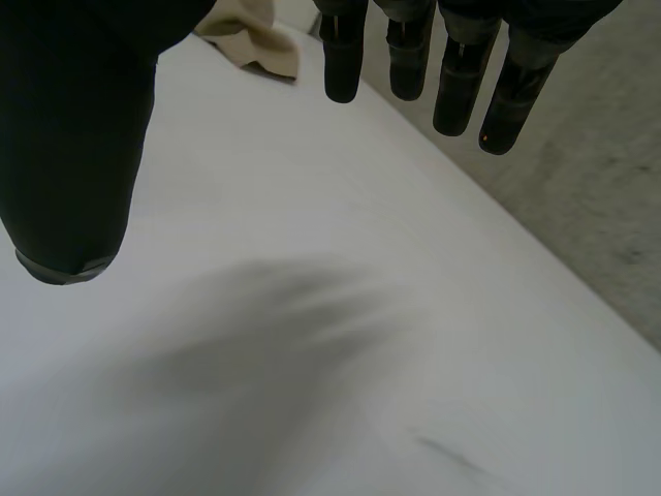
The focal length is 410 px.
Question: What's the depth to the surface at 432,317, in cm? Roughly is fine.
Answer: I'd say 31 cm.

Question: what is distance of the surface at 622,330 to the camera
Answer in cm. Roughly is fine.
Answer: Approximately 54 cm.

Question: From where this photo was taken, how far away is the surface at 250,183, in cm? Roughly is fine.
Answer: Maybe 32 cm.

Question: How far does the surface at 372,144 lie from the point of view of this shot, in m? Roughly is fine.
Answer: Approximately 0.55 m.

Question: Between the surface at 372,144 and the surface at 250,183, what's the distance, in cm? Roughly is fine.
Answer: Estimated: 28 cm.

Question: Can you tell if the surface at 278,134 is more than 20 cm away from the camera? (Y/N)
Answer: Y.

